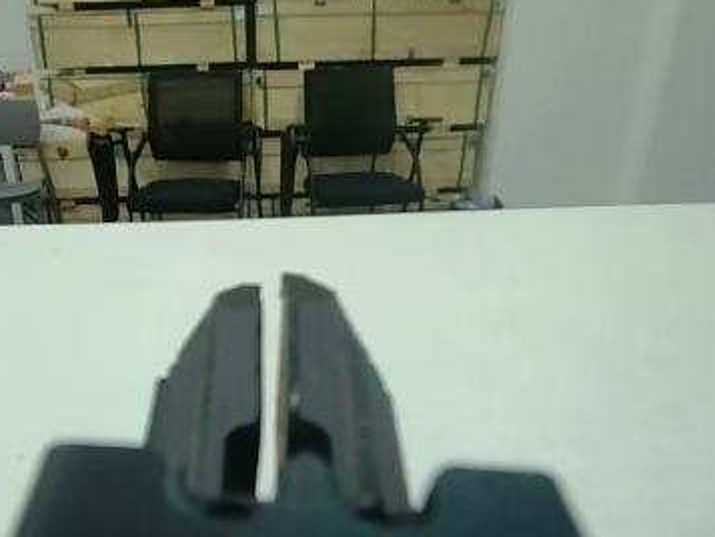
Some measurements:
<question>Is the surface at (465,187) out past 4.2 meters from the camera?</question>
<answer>No</answer>
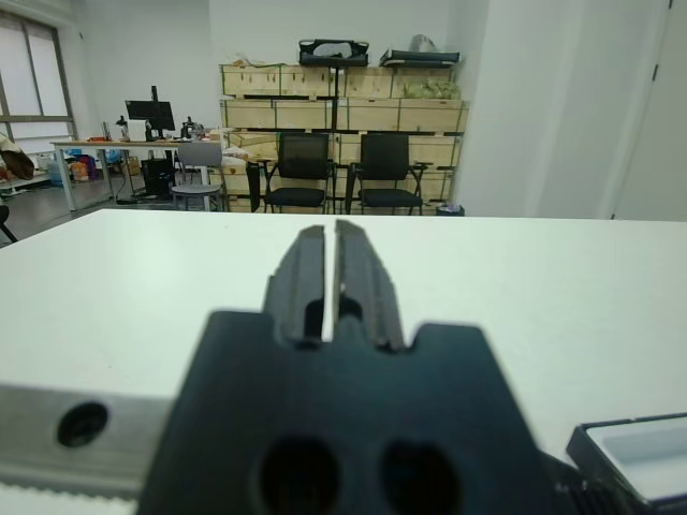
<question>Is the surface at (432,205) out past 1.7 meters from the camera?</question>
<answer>Yes</answer>
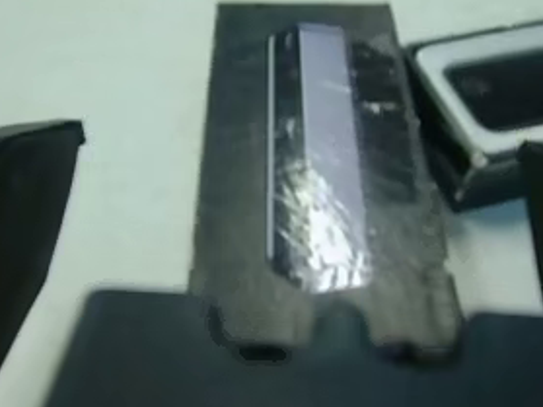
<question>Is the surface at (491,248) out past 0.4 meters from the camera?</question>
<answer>No</answer>
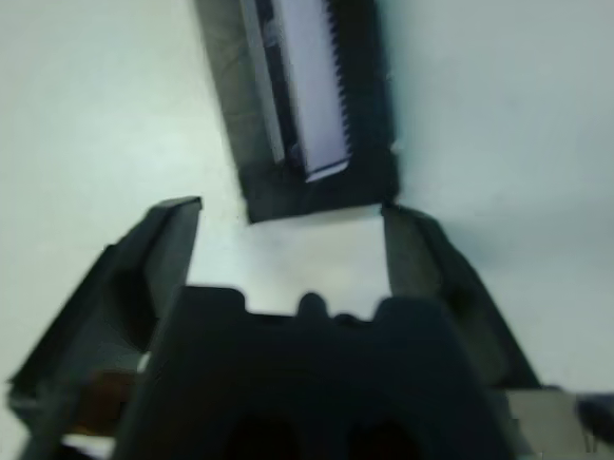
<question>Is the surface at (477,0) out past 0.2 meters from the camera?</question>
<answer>No</answer>
